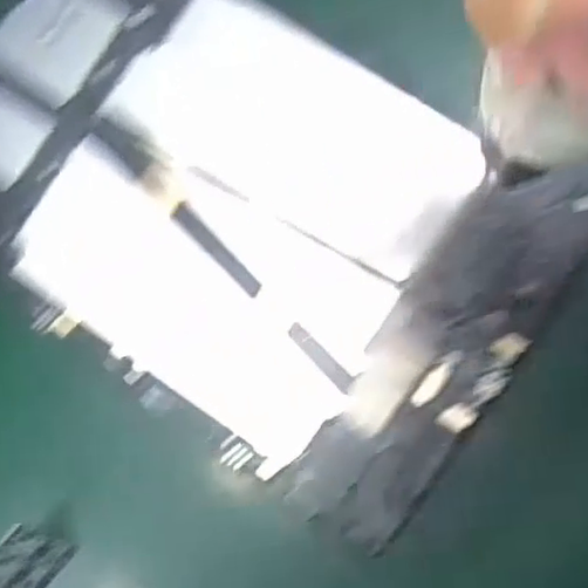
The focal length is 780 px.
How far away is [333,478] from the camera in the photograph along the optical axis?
0.27 m

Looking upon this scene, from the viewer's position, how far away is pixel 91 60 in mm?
307

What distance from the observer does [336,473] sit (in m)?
0.27

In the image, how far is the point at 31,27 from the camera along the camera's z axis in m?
0.31

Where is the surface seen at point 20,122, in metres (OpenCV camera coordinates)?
(-0.105, -0.065, 0.306)

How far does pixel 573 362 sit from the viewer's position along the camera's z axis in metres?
0.32

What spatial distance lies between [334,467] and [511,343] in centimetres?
7.6

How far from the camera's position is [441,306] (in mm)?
280

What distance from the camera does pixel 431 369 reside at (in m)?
0.28

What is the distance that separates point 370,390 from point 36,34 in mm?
187

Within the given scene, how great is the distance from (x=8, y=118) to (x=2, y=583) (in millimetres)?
177

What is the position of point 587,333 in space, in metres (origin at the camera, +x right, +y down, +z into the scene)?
(0.120, 0.017, 0.320)

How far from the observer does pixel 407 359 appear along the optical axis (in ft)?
0.91

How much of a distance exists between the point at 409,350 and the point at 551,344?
0.267 ft

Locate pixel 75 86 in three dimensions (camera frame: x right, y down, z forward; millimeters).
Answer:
(-84, -78, 306)

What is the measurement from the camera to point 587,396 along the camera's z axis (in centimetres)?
32.2
